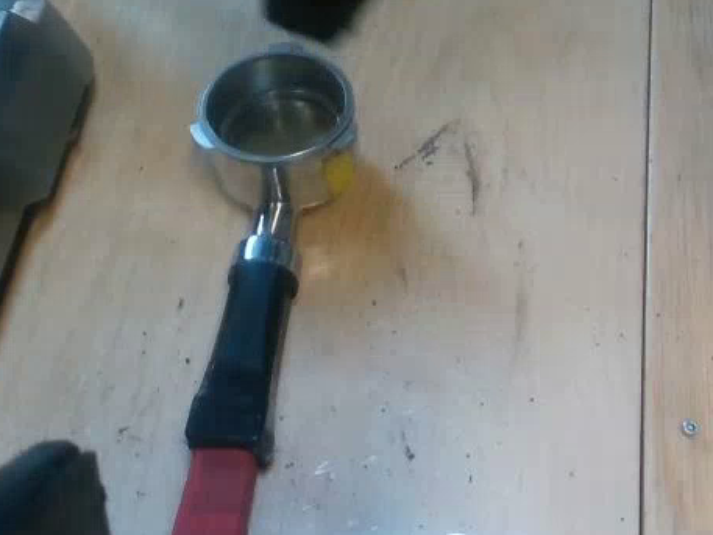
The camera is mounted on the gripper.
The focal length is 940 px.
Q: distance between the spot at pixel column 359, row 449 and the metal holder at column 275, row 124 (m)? The distance is about 0.141 m.
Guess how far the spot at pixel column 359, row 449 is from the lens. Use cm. Roughly 33.4 cm from the viewpoint.
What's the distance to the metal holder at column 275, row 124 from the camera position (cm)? Depth: 39.2 cm.
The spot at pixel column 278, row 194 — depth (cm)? Estimated at 36.3 cm.
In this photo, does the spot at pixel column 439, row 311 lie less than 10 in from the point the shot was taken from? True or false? false
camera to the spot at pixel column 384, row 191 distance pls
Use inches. Approximately 15.3 in.
